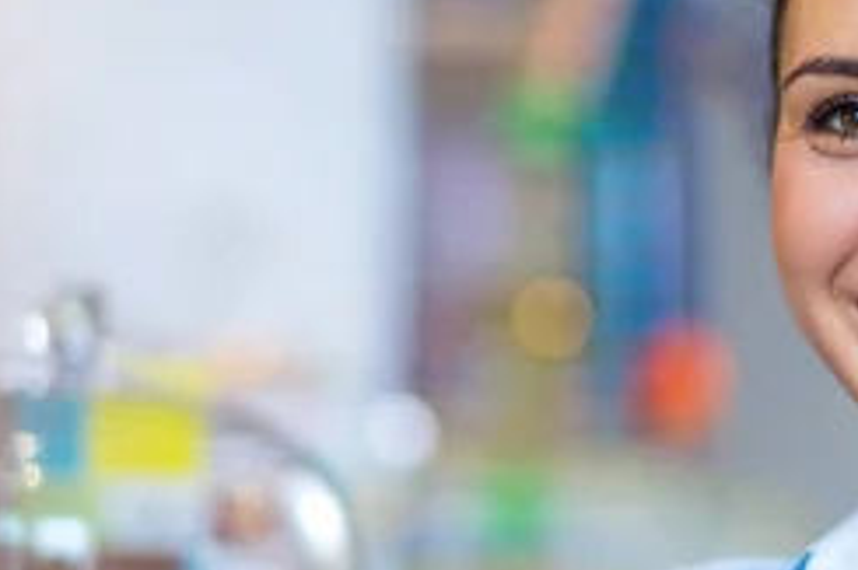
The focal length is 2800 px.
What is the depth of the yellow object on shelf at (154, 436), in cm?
141.8
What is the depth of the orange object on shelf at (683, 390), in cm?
312.9
